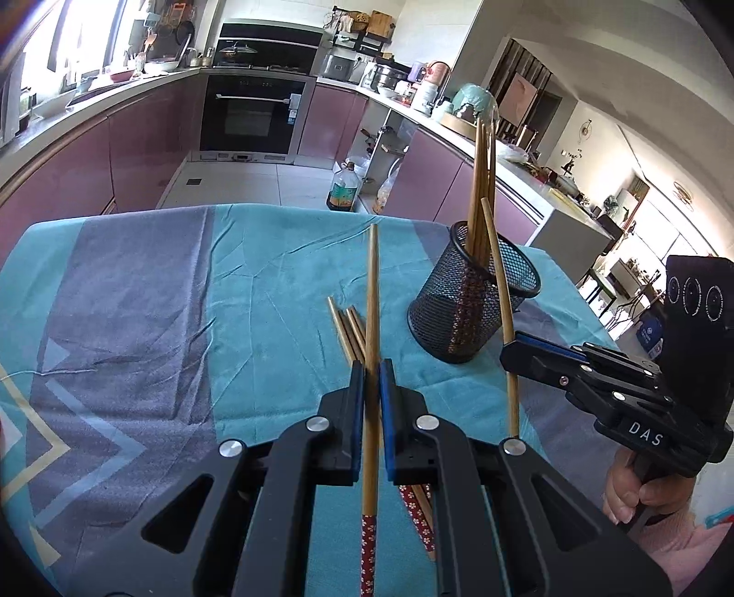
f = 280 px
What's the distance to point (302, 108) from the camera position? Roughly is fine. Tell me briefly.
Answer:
The depth of point (302, 108) is 175 centimeters.
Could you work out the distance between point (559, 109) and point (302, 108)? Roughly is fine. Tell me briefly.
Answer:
Point (559, 109) and point (302, 108) are 366 centimeters apart.
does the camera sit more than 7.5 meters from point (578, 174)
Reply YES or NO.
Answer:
NO
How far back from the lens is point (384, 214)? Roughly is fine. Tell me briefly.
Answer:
Seen from the camera, point (384, 214) lies at a depth of 150 centimeters.
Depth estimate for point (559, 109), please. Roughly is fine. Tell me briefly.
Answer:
Seen from the camera, point (559, 109) lies at a depth of 272 centimeters.
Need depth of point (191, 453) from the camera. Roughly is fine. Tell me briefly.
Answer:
The depth of point (191, 453) is 12 centimeters.
